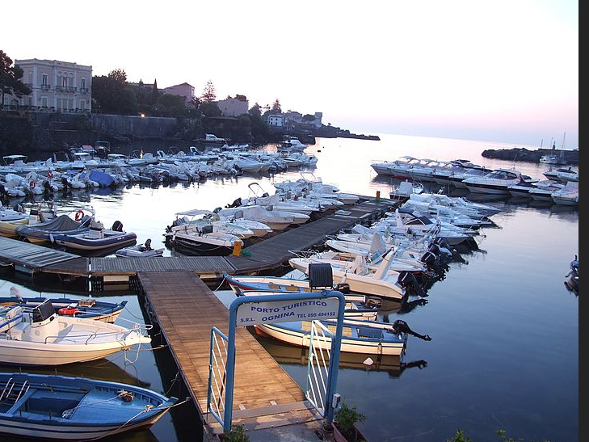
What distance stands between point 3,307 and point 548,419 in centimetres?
1492

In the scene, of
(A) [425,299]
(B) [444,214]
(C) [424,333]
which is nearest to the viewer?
(C) [424,333]

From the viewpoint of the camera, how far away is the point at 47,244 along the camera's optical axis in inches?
994

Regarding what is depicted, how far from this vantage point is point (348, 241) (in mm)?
27636

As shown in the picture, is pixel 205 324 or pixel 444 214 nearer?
pixel 205 324

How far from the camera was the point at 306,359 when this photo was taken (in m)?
15.9

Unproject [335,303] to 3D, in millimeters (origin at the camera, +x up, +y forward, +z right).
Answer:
(-1423, 9124, 711)

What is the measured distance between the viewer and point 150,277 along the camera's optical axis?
1972cm

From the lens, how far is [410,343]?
17.4 metres

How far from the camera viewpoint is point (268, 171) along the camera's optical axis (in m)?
74.1

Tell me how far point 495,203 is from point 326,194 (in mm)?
22273

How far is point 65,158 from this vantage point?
7025 cm

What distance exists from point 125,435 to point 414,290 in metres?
15.0

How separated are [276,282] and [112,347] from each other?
7514mm

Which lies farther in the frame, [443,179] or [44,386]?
[443,179]

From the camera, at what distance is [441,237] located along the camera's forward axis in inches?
1206

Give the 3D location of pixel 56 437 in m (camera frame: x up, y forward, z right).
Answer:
(-4.29, 10.35, -4.72)

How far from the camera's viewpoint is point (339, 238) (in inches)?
1114

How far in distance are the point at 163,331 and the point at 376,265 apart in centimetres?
1079

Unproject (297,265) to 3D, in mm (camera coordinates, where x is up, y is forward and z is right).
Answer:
(-1931, 22917, 140)

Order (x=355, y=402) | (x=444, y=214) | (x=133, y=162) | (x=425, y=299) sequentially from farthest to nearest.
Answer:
(x=133, y=162) → (x=444, y=214) → (x=425, y=299) → (x=355, y=402)

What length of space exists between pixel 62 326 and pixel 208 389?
6.06 m

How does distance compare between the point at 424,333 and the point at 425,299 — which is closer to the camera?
the point at 424,333
